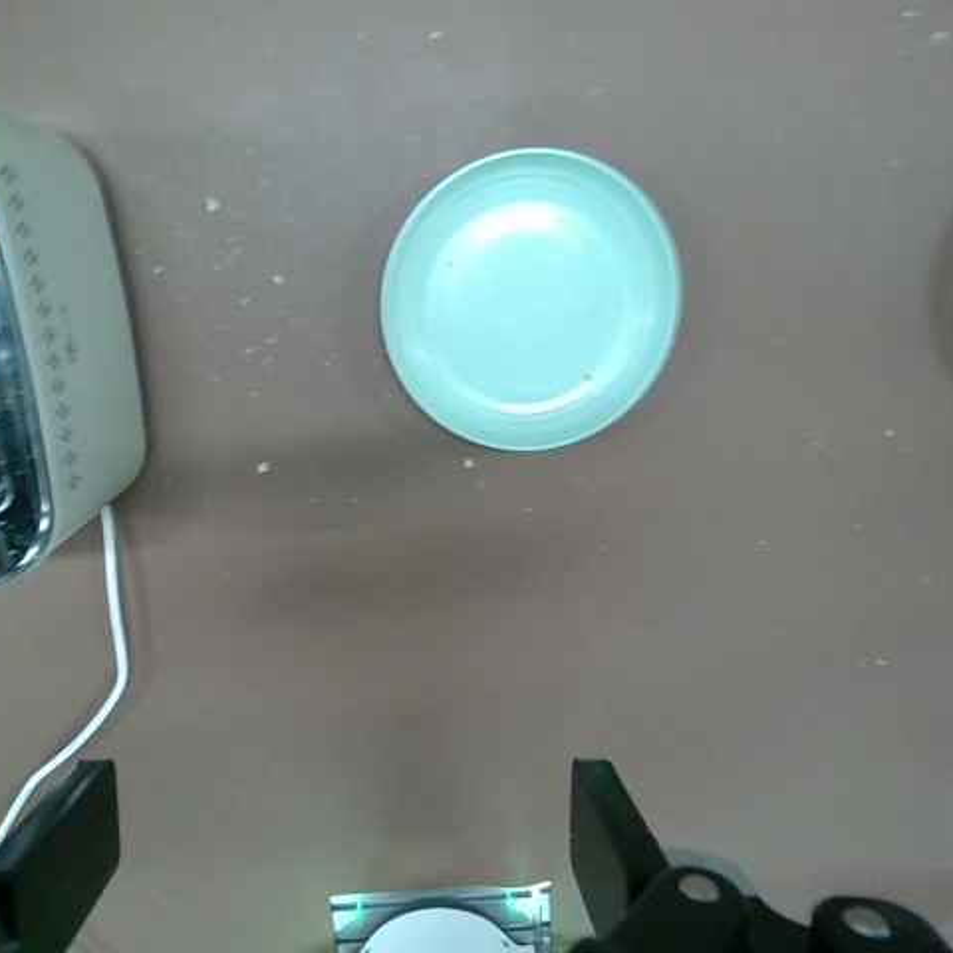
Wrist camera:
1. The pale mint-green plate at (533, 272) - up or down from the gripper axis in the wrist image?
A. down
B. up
B
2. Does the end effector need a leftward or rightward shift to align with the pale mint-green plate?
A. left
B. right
B
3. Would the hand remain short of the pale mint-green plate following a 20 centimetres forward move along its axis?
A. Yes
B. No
A
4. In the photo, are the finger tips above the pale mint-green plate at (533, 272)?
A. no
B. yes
A
